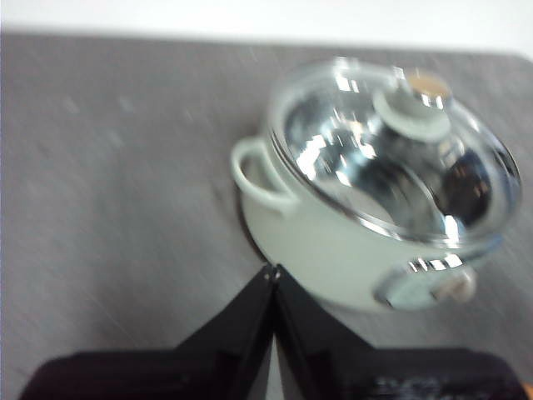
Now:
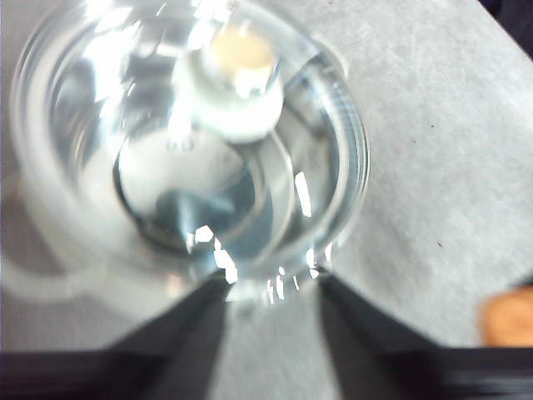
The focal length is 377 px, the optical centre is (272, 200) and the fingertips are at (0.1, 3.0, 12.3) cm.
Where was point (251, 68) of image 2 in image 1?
[431, 92]
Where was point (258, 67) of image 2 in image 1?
[437, 92]
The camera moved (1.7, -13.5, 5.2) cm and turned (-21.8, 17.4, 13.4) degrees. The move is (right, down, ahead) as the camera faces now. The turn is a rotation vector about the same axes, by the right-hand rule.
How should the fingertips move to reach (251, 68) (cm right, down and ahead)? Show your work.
In image 1: (431, 92)
Lens distortion: small
With the camera's turn undone = (431, 92) rotated by (21.8, -17.4, -13.4) degrees = (277, -104)
Parallax in y = -104 - 68 = -172 px
Pixels from centre = -104 - 200 = -304 px
Depth = (focal length × move down - pixels from centre × move ahead) / parallax = (377 × (-13.5) - (-304) × 5.2) / (-172) = (-5089.5 - (-1580.8)) / (-172) = -3508.7 / (-172) = 20.4 cm
Right of the camera = (x - centre x) × depth / focal length = (251 - 272) × 20.4 / 377 = -1.1 cm
Down from the camera = (y - centre y) × depth / focal length = (68 - 200) × 20.4 / 377 = -7.1 cm
From the fingertips = (right, down, depth) - fingertips = (-1.1, -7.1, 20.4) - (0.1, 3.0, 12.3) = (-1.2, -10.1, 8.1) cm
Would closing now pinch that exact spot? no
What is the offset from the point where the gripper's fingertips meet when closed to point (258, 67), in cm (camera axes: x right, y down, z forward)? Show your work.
In image 1: (437, 92)
Lens distortion: small
With the camera's turn undone = (437, 92) rotated by (21.8, -17.4, -13.4) degrees = (283, -104)
Parallax in y = -104 - 67 = -171 px
Pixels from centre = -104 - 200 = -304 px
Depth = (focal length × move down - pixels from centre × move ahead) / parallax = (377 × (-13.5) - (-304) × 5.2) / (-171) = (-5089.5 - (-1580.8)) / (-171) = -3508.7 / (-171) = 20.5 cm
Right of the camera = (x - centre x) × depth / focal length = (258 - 272) × 20.5 / 377 = -0.8 cm
Down from the camera = (y - centre y) × depth / focal length = (67 - 200) × 20.5 / 377 = -7.2 cm
From the fingertips = (right, down, depth) - fingertips = (-0.8, -7.2, 20.5) - (0.1, 3.0, 12.3) = (-0.9, -10.2, 8.2) cm
Would closing now pinch that exact spot? no
